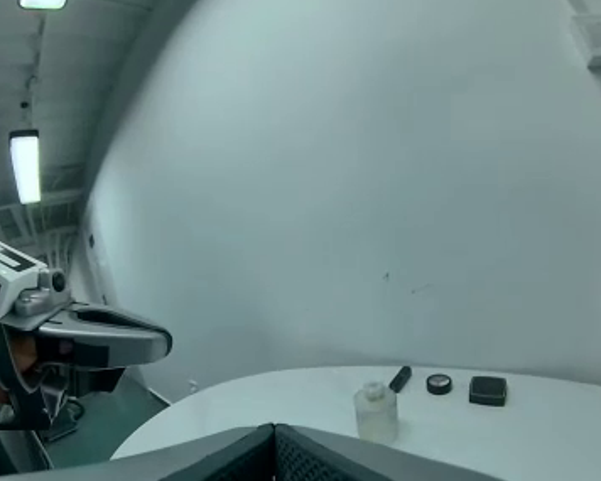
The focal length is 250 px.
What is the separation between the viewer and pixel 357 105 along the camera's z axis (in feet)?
1.844

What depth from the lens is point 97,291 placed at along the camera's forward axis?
2.677 m

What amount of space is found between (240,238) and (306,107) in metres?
0.437

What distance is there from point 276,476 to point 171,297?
1.362m

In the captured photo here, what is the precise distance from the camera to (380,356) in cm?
57.3

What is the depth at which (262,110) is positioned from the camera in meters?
0.719

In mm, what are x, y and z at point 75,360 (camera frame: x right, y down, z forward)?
(-166, 79, 132)

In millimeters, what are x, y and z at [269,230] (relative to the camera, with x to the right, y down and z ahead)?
(-91, -31, 754)

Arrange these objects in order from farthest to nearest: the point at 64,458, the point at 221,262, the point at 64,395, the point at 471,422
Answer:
the point at 64,458 → the point at 221,262 → the point at 471,422 → the point at 64,395

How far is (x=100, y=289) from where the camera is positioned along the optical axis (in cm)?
249.0

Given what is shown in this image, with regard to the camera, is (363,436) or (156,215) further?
(156,215)

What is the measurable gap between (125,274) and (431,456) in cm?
211.5

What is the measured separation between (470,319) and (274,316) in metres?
0.550

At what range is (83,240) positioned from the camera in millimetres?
2707

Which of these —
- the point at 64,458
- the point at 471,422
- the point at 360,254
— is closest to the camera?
the point at 471,422

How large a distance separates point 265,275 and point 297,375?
0.321 meters

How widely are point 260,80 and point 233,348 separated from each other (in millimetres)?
945

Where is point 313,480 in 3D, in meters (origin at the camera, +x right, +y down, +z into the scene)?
(0.006, 0.082, 0.064)

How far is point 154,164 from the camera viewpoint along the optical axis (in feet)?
3.796

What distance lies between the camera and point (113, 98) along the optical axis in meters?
1.451

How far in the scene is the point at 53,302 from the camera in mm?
161

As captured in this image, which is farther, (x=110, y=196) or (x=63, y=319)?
(x=110, y=196)

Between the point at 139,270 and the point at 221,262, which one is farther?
the point at 139,270
